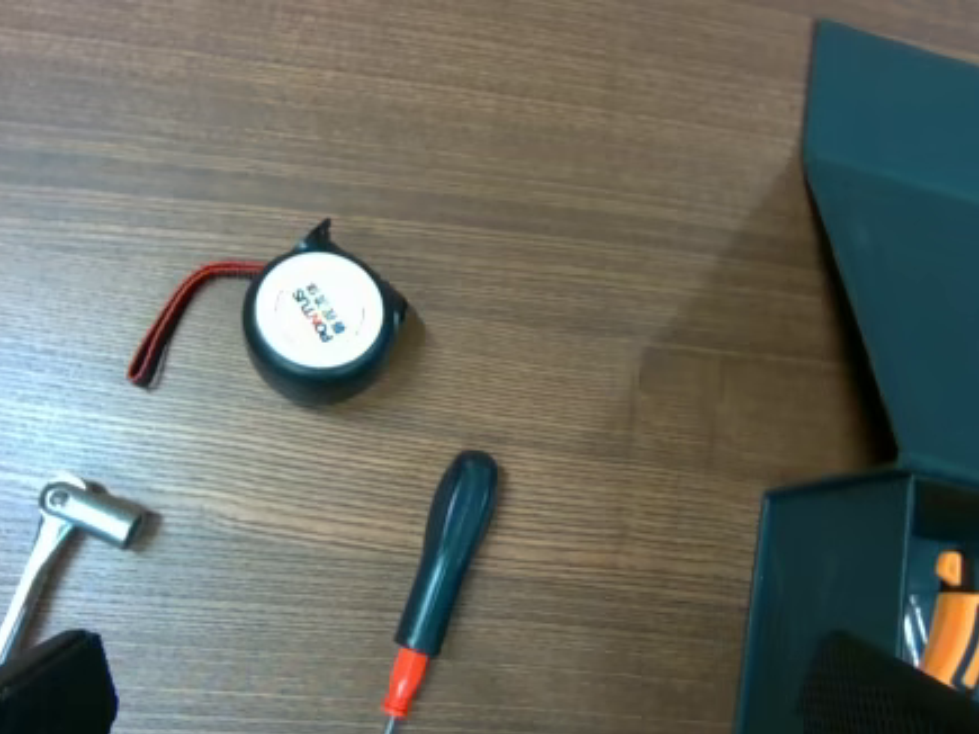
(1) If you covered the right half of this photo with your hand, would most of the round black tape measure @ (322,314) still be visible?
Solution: Yes.
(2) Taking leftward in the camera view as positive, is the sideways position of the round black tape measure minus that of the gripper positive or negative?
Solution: Positive.
